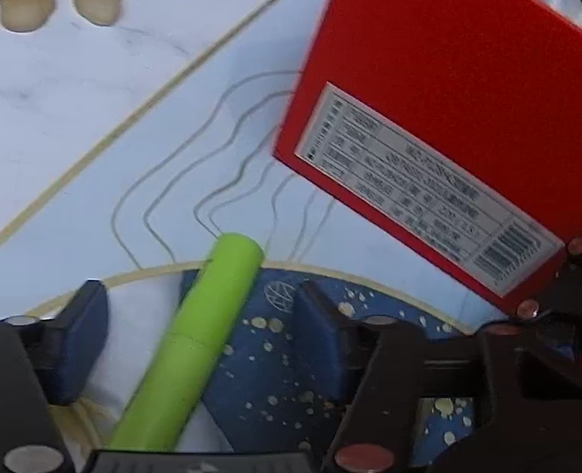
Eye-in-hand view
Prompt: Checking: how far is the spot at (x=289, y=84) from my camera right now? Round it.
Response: 25 centimetres

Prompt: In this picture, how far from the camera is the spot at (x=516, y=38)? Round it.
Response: 14 centimetres

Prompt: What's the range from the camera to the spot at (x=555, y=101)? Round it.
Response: 15 centimetres

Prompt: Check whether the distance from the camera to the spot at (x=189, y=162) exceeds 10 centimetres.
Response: Yep

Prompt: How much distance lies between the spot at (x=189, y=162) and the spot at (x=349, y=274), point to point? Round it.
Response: 7 centimetres

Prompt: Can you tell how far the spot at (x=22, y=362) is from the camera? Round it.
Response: 8 centimetres

